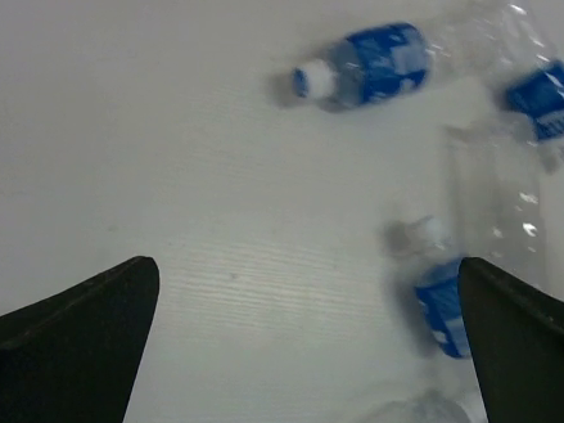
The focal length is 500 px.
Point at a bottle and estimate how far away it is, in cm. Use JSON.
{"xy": [432, 262], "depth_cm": 45.3}
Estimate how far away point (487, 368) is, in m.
0.124
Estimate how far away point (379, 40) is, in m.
0.397
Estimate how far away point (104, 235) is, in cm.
33.3
